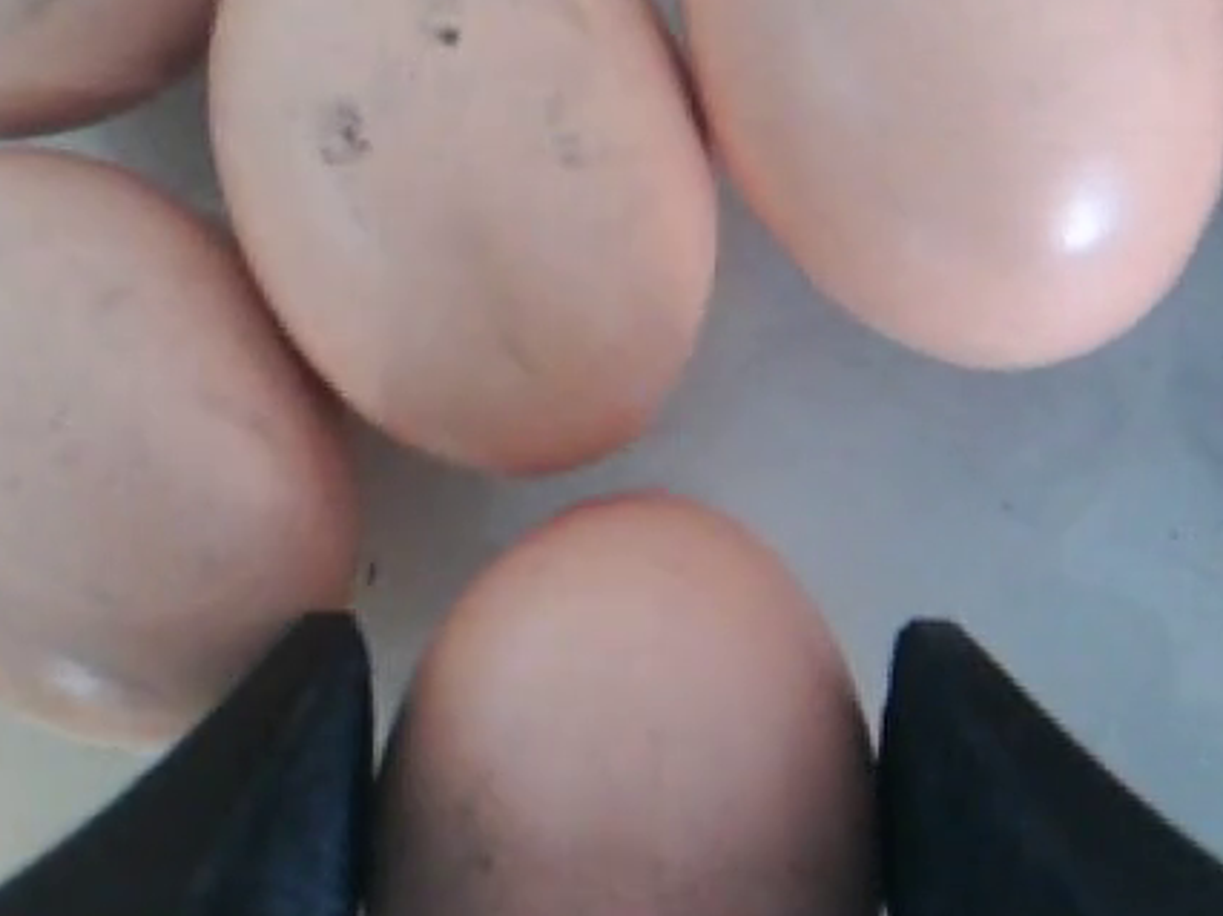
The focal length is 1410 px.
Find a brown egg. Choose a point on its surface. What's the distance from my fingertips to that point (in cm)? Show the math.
Where the fingertips would meet: pixel (635, 718), depth ≈ 12.0 cm
Brown egg: pixel (624, 891), depth ≈ 9.8 cm
Ahead = object depth - fingertip depth = 9.8 - 12.0 = -2.2 cm
Right of the fingertips ≈ -0.1 cm
Down from the fingertips ≈ 0.6 cm
Total distance = √(ahead² + right² + down²) = √((-2.2)² + (-0.1)² + 0.6²) = 2.3 cm
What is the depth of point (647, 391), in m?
0.120
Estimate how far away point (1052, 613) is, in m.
0.141
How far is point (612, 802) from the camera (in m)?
0.100
